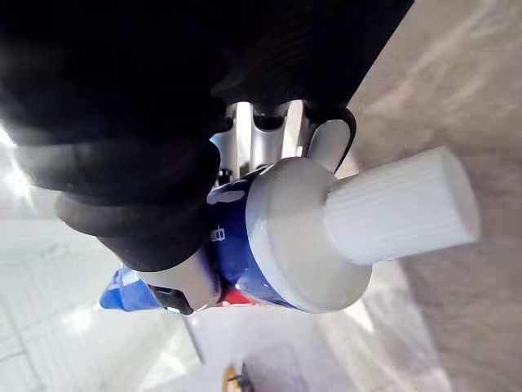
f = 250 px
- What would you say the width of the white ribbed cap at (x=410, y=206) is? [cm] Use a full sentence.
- From the image, the width of the white ribbed cap at (x=410, y=206) is estimated at 2.6 cm.
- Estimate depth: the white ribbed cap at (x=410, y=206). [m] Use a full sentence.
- Measured from the camera, the white ribbed cap at (x=410, y=206) is 0.063 m away.
